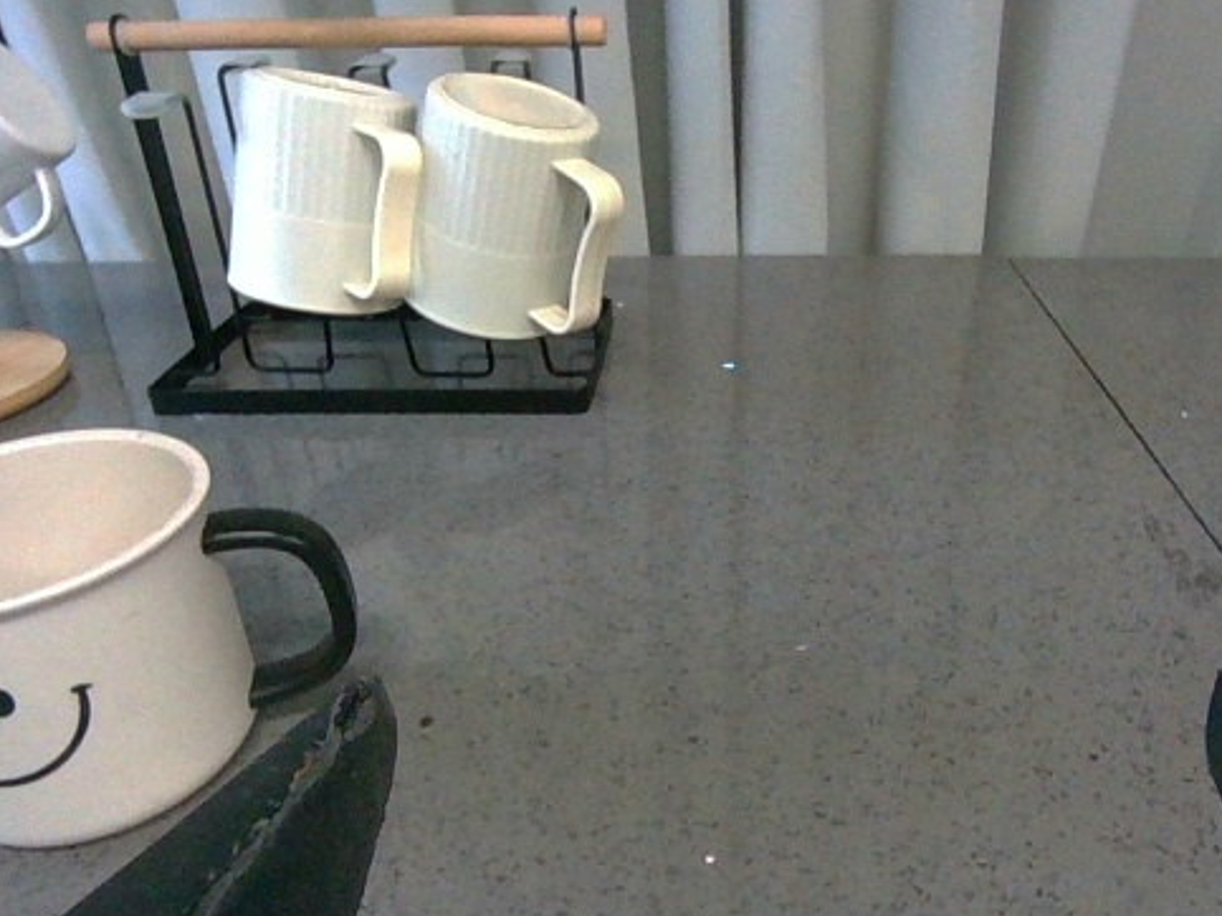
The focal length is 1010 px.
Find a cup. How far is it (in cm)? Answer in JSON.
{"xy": [54, 623], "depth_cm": 23.8}
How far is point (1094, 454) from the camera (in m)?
0.465
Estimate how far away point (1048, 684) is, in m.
0.332
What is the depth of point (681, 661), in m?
0.343
